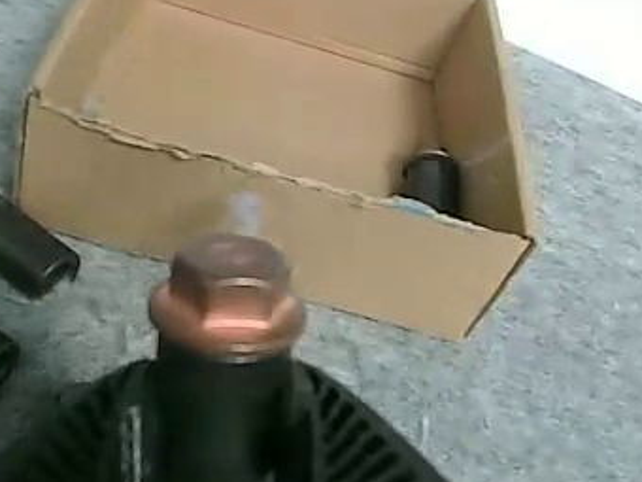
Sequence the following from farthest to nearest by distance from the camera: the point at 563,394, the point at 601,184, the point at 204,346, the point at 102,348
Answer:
the point at 601,184 → the point at 563,394 → the point at 102,348 → the point at 204,346

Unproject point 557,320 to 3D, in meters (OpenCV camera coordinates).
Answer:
(0.084, 0.028, 0.309)

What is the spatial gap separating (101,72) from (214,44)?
60mm

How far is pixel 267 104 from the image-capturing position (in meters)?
0.342

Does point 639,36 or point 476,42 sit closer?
point 476,42

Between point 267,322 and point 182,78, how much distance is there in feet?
0.797

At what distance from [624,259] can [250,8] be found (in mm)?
187

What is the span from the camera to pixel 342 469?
104 mm

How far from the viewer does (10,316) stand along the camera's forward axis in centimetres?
23.5

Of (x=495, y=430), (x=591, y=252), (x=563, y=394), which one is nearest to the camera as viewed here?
(x=495, y=430)

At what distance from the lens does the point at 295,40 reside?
380mm

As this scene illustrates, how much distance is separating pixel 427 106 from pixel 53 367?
21.2 centimetres

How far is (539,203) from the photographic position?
0.356m

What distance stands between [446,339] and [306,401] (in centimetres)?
17.2

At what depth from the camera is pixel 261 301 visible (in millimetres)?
110

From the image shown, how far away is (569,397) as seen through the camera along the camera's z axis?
284mm

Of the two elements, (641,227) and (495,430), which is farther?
(641,227)

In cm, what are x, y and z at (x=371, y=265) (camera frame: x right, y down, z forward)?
(1.5, 0.7, 26.1)

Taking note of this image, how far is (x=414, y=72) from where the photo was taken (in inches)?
15.24

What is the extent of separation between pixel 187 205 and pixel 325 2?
15.6 centimetres

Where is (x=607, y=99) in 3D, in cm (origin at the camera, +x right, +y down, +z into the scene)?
(14.2, -7.1, 43.6)

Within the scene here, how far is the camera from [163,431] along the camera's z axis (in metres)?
0.117
